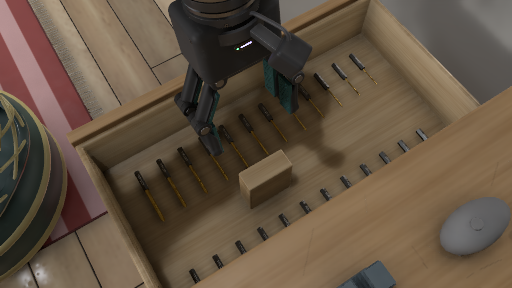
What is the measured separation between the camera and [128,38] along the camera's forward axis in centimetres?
158.4

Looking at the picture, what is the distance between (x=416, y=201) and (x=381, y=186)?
0.123 ft

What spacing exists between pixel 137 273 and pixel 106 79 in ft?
2.079

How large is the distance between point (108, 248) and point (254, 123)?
794 mm

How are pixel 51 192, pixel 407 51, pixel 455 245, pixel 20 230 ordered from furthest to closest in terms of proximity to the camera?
1. pixel 51 192
2. pixel 20 230
3. pixel 407 51
4. pixel 455 245

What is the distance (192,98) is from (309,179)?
22.9cm

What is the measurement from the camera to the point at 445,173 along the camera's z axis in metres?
0.497

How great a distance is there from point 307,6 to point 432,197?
69.4cm

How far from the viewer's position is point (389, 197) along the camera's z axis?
48.6 centimetres

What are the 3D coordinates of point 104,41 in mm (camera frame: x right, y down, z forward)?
(-506, -343, 1579)

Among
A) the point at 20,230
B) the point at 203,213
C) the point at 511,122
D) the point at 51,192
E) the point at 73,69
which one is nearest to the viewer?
the point at 511,122

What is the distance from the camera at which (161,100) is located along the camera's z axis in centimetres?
58.6

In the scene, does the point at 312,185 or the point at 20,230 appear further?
the point at 20,230

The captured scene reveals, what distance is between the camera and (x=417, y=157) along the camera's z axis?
19.89 inches

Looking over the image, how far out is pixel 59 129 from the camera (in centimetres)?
142.7

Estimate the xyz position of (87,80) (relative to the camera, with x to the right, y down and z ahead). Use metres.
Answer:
(-0.539, -0.203, 1.512)

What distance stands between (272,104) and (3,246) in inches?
32.33

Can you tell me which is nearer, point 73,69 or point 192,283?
point 192,283

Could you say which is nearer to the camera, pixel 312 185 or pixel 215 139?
pixel 215 139

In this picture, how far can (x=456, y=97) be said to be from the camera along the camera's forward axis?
60.3 centimetres

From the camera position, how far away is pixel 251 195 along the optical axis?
555 mm

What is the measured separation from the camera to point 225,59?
392 mm

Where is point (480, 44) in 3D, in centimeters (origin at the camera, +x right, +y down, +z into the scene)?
(32.0, -14.2, 67.4)
